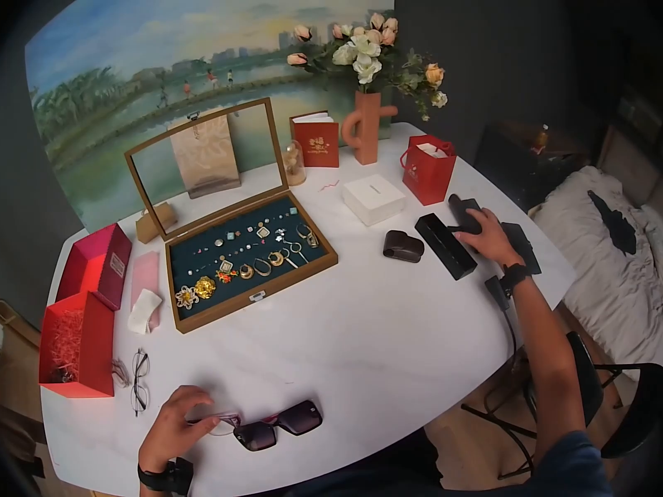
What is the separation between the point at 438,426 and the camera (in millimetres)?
808

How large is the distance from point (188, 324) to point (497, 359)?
579 millimetres

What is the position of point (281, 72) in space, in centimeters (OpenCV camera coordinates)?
(-14.2, -48.2, 57.2)

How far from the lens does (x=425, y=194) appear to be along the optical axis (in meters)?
0.603

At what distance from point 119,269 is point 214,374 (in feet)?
1.262

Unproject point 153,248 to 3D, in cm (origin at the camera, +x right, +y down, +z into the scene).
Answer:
(-46.0, 0.1, 54.5)

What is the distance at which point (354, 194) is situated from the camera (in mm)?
570

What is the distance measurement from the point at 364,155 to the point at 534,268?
55.5cm

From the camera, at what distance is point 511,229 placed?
0.536m

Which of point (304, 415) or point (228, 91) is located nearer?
point (304, 415)

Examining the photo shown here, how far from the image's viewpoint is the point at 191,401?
0.932ft

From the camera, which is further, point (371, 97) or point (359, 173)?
point (359, 173)

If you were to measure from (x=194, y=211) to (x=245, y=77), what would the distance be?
0.388 meters

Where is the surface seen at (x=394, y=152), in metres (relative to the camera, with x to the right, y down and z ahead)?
(0.205, -0.311, 0.773)

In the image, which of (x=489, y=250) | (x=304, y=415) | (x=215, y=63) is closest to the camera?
(x=304, y=415)

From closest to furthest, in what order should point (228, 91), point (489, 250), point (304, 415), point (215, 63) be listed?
point (304, 415), point (489, 250), point (215, 63), point (228, 91)

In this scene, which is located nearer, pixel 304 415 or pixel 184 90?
pixel 304 415

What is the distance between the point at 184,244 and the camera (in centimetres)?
53.0

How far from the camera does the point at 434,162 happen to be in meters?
0.535

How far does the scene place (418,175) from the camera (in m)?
0.584

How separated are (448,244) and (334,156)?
15.84 inches

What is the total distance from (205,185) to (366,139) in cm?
48.0

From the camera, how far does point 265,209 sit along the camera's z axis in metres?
0.596
